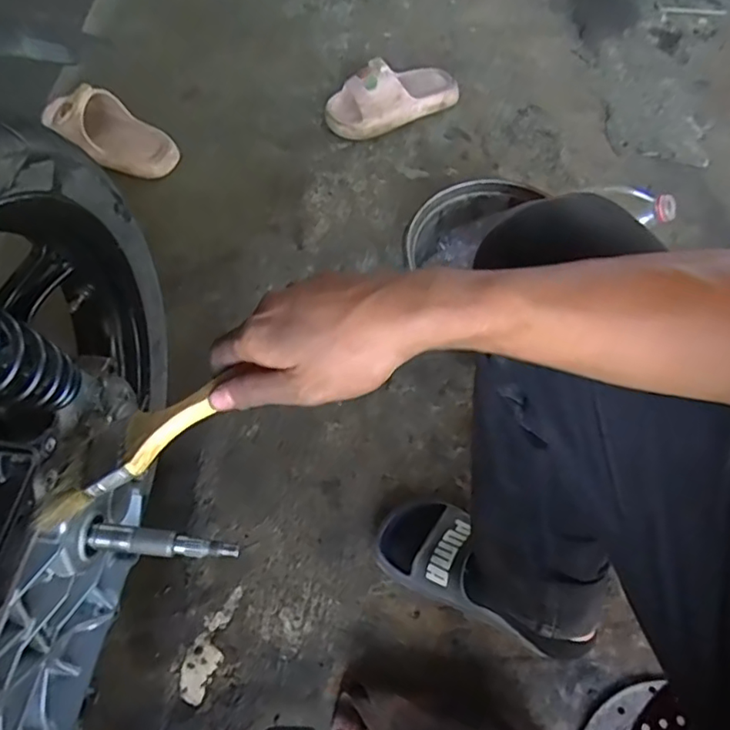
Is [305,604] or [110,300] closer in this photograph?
[110,300]

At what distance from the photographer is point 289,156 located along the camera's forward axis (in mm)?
1011

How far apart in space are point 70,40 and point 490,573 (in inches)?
47.56

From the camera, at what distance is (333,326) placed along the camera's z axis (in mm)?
297

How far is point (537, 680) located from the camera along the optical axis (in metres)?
0.642

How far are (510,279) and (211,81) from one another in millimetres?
987

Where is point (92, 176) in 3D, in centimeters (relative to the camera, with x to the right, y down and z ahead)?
(-23.3, -16.0, 48.9)

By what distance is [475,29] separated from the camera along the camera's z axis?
1.131 meters

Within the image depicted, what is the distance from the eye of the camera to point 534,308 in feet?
0.954

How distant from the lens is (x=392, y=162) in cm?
98.6

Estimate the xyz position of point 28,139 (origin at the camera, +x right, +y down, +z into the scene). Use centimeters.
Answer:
(-24.2, -16.2, 41.2)

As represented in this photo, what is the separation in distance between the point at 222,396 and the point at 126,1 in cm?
121.8

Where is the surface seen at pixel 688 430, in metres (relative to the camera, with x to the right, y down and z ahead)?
(0.186, 0.037, 0.330)

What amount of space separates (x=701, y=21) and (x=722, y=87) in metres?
0.206

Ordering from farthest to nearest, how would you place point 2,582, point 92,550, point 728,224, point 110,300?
point 728,224
point 110,300
point 92,550
point 2,582

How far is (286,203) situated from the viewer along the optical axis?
3.121ft

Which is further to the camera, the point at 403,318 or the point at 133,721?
the point at 133,721

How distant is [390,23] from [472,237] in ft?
1.912

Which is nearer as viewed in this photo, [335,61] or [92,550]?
[92,550]

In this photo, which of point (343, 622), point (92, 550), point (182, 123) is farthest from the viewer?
point (182, 123)

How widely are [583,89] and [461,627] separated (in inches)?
37.25

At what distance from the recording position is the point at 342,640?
65.7 centimetres

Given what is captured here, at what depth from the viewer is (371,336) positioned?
297mm
